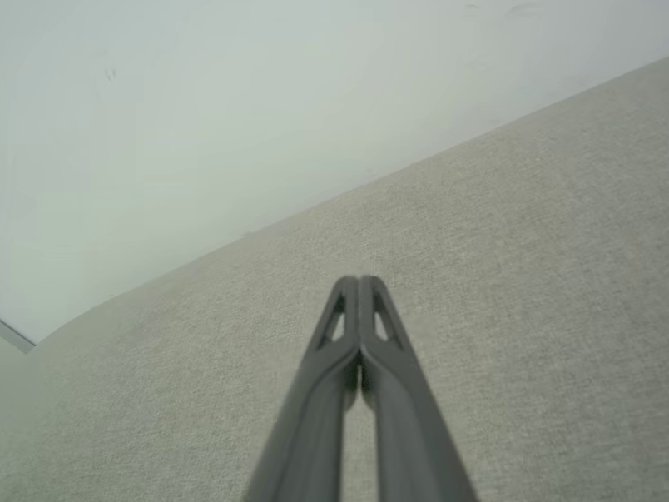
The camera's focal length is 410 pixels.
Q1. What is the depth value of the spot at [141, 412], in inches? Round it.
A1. 13 in

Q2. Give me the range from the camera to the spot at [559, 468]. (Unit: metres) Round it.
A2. 0.17 m

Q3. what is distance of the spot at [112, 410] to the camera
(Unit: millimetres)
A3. 369 mm

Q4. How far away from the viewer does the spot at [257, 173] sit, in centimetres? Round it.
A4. 69 cm

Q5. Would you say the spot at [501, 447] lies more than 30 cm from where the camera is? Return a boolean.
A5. false

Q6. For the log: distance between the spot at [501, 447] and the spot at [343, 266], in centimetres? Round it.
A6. 20 cm

